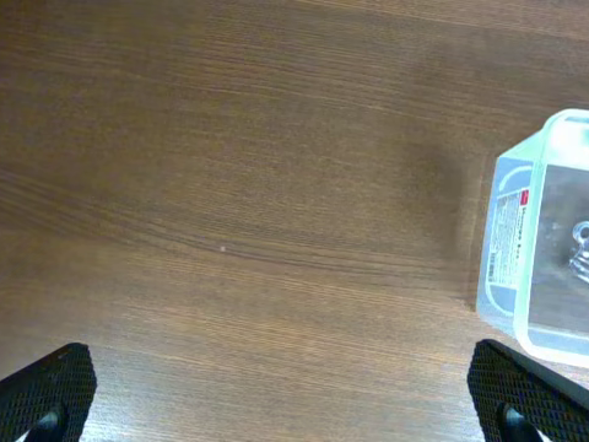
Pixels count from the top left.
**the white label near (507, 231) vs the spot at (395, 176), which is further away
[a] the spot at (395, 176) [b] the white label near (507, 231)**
[a]

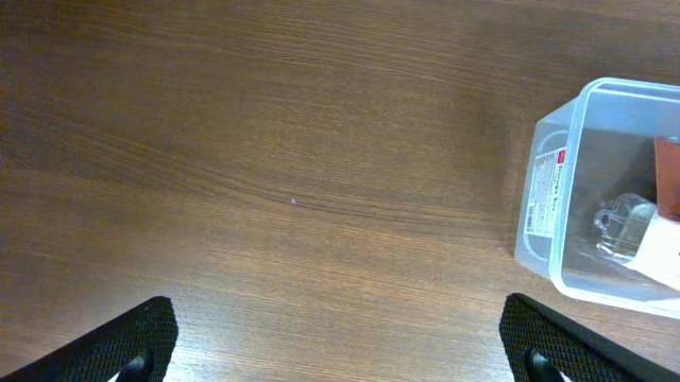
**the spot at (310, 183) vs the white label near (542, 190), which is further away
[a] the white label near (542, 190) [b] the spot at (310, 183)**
[b]

